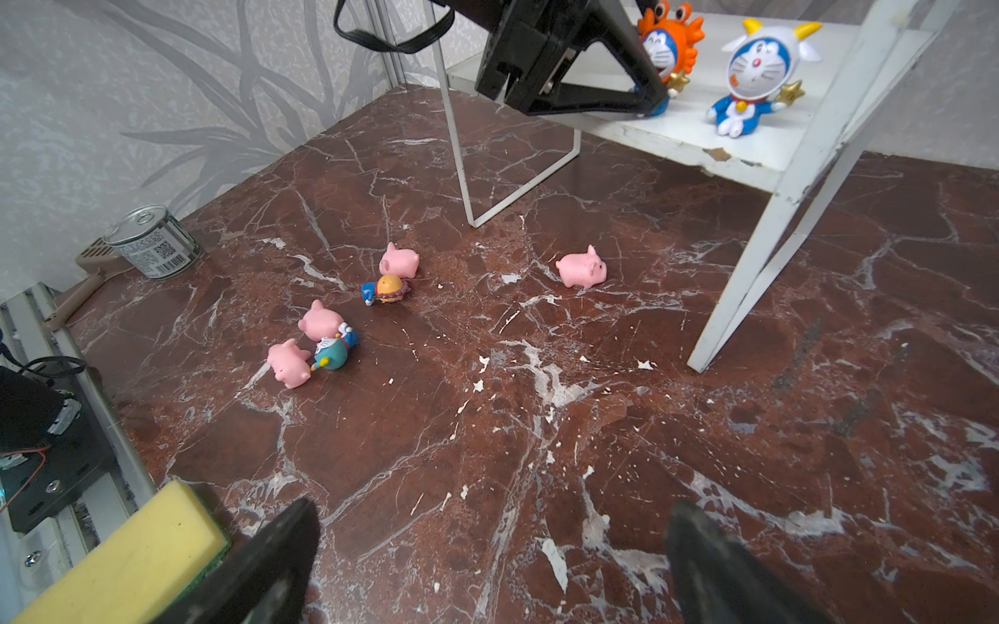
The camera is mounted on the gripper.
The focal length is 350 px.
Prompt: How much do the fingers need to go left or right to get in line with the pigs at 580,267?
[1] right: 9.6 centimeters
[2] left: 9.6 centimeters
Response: 1

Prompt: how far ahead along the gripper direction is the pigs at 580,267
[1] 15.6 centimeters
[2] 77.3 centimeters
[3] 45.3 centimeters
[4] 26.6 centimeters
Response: 4

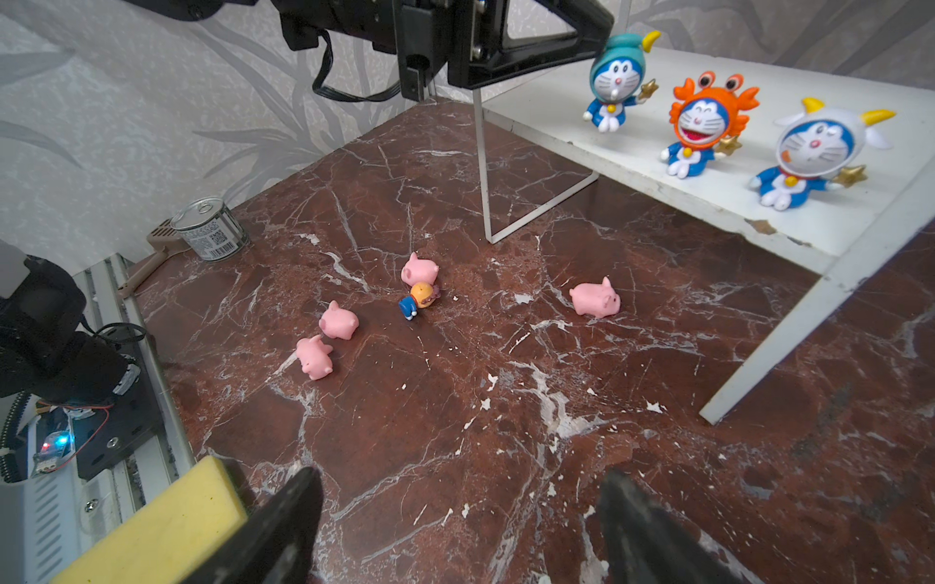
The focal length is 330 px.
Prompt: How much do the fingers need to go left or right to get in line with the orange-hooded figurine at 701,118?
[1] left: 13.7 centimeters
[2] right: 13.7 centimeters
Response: 2

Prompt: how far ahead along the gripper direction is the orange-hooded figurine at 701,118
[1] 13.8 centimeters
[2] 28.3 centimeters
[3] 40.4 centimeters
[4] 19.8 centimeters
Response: 1

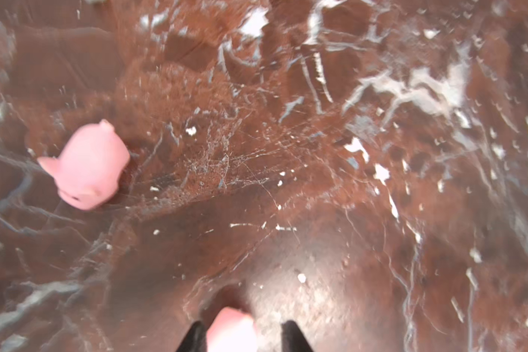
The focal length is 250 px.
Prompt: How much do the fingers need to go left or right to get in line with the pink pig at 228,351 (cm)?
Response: Left: 0.8 centimeters

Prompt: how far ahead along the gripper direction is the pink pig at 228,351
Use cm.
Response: 2.3 centimeters

